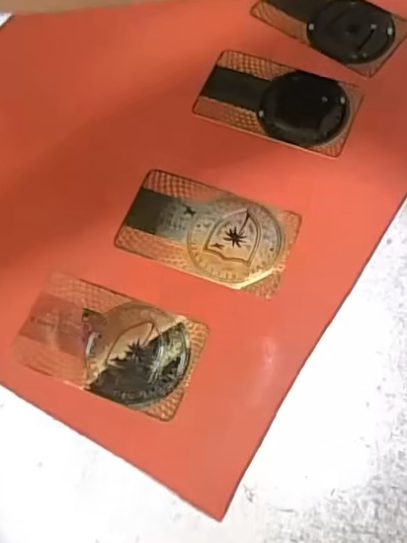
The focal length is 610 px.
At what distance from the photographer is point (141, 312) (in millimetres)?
299

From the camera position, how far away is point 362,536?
0.257m

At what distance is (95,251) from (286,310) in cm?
10.1

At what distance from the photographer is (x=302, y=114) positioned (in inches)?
13.18

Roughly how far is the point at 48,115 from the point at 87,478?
188mm

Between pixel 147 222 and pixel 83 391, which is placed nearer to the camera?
pixel 83 391

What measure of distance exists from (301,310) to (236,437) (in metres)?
0.068

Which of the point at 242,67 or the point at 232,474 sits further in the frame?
the point at 242,67

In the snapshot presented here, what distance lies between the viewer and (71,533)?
0.891 feet

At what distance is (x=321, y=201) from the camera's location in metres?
0.315

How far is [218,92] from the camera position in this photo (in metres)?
0.347

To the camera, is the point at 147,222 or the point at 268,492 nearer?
the point at 268,492

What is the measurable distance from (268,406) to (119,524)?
0.083 m

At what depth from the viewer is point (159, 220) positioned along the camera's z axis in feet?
1.046

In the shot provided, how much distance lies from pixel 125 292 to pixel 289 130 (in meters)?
0.124

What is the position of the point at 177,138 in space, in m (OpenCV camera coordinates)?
(-0.014, -0.073, 0.336)

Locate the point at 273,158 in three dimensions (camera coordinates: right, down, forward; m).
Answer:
(0.037, -0.060, 0.324)

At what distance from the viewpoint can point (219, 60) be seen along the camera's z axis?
0.357 m

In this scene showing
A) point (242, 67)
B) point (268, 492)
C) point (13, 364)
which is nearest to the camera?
point (268, 492)

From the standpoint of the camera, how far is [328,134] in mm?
329

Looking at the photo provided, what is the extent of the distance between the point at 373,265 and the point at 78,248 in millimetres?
149

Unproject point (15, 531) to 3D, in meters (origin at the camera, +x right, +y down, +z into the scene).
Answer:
(-0.082, 0.114, 0.276)

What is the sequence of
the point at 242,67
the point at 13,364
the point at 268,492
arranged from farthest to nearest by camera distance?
the point at 242,67 > the point at 13,364 > the point at 268,492
